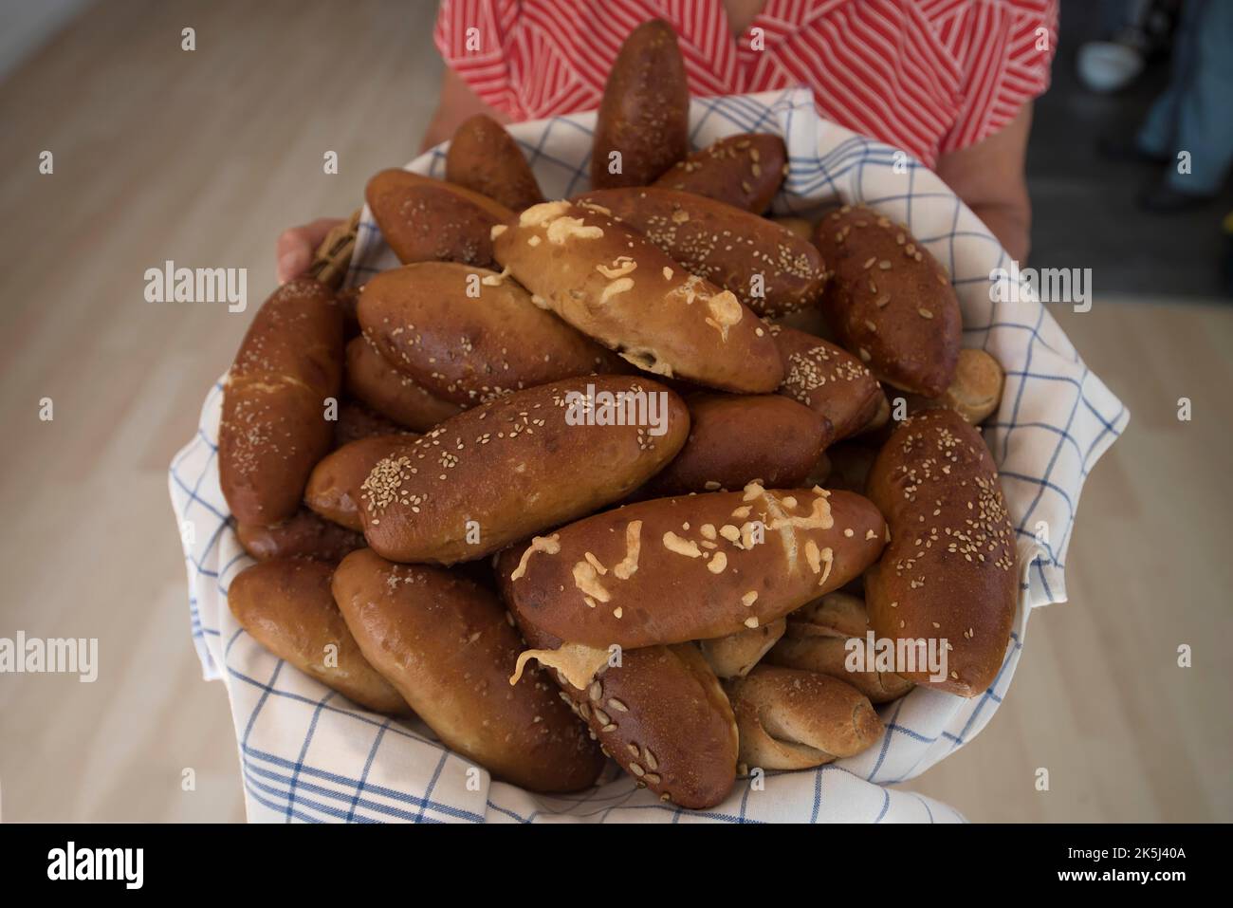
1. Find the distance between the basket of bread and the camera.
Around 58.7 centimeters
2. Which is the closer of the two, the surface at (846, 89) or the surface at (506, 630)?
The surface at (506, 630)
3. Quick one: depth of the surface at (299, 350)?
Around 65.8 centimeters
